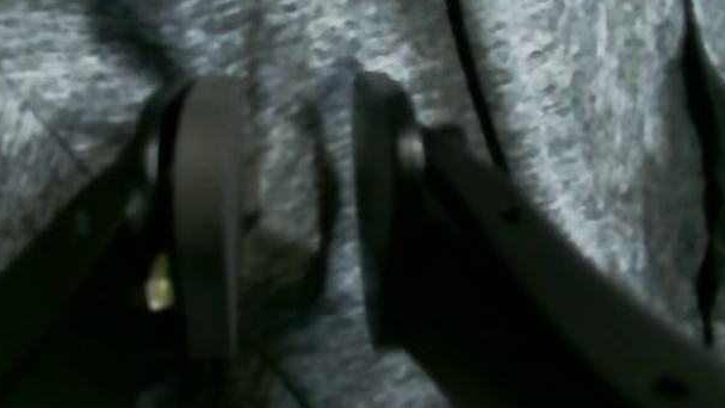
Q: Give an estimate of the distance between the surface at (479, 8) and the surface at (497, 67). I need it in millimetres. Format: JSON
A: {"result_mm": 11}
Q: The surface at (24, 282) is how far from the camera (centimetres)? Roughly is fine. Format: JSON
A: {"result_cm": 7}
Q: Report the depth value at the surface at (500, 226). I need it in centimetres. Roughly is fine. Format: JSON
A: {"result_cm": 8}
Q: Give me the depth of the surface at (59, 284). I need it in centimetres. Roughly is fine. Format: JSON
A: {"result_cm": 7}
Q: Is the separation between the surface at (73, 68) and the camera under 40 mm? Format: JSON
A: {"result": false}
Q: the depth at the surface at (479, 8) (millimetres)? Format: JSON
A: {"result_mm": 118}
